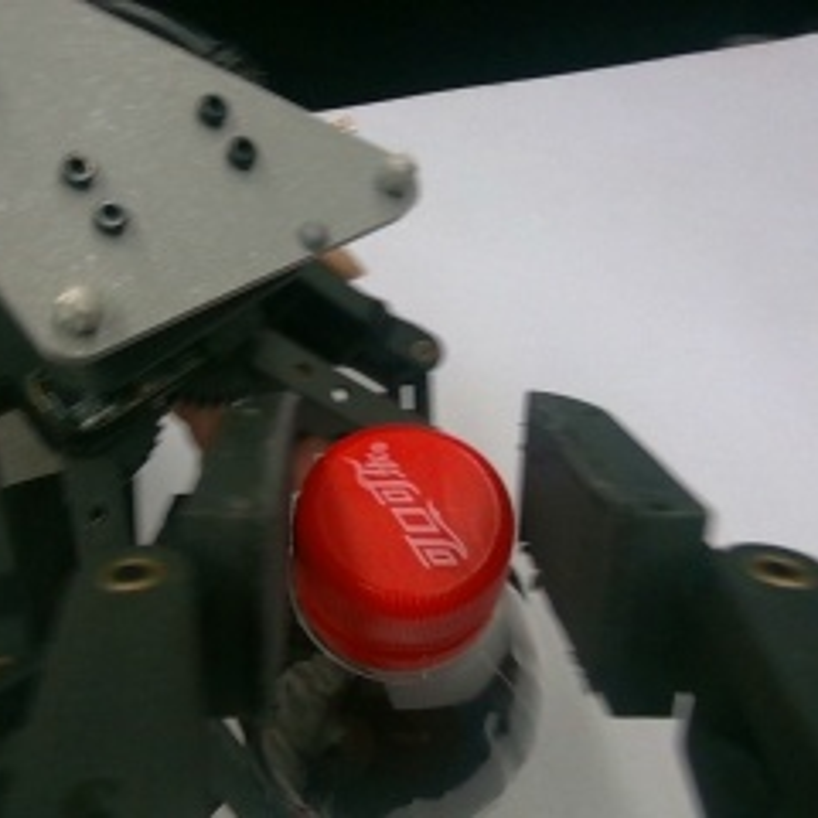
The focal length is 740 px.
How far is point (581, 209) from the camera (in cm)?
42.0
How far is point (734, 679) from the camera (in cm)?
6.2
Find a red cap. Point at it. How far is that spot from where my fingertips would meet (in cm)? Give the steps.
Where the fingertips would meet: pixel (401, 451), depth ≈ 11.2 cm
Red cap: pixel (403, 526), depth ≈ 10.3 cm
Forward = object depth - fingertip depth = 10.3 - 11.2 = -0.9 cm
Right of the fingertips ≈ 0.0 cm
Down from the fingertips ≈ 1.0 cm
Straight-line distance = sqrt(forward^2 + right^2 + down^2) = sqrt((-0.9)^2 + 0.0^2 + 1.0^2) = 1.3 cm
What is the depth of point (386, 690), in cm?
12.7
